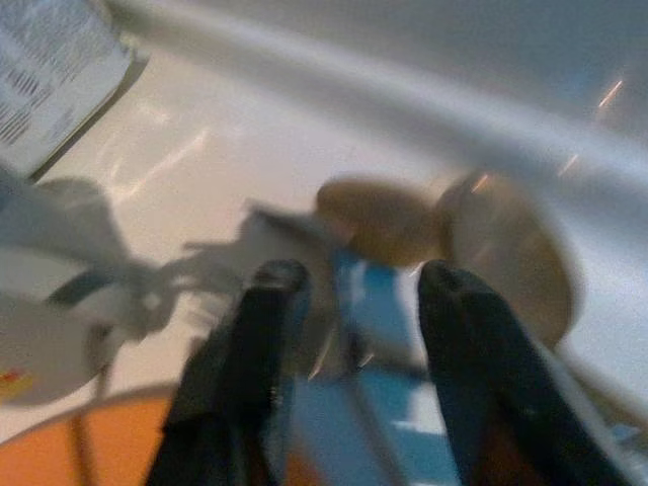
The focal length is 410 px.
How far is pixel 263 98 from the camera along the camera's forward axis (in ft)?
0.73

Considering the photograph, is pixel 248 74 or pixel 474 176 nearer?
pixel 474 176

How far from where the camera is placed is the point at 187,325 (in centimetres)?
17.2

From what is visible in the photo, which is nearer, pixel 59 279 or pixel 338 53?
pixel 59 279

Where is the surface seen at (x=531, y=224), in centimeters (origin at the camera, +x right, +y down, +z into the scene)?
(7.7, -0.7, 15.5)

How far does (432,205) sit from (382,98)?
0.166 ft

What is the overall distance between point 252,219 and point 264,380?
0.14 m

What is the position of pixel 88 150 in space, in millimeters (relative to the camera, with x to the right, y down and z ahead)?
(-141, -55, 237)

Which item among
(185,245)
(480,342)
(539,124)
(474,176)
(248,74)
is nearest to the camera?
(480,342)

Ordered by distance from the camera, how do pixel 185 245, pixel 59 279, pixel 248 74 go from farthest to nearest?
pixel 248 74 → pixel 185 245 → pixel 59 279

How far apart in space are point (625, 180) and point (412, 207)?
7.4cm

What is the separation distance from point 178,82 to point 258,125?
0.07 m

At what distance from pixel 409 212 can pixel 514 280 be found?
0.05 meters

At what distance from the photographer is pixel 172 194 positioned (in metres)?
0.21

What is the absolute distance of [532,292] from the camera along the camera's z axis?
14.6 cm

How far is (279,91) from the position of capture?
0.701 ft

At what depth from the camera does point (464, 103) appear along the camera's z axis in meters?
0.15

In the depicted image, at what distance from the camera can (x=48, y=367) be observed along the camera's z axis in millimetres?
136

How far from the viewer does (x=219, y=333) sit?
0.07m

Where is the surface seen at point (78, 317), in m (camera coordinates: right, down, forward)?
(-0.079, 0.023, 0.127)

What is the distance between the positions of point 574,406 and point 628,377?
0.323ft

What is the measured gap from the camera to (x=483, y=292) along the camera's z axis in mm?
82

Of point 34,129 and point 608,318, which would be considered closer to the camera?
point 608,318
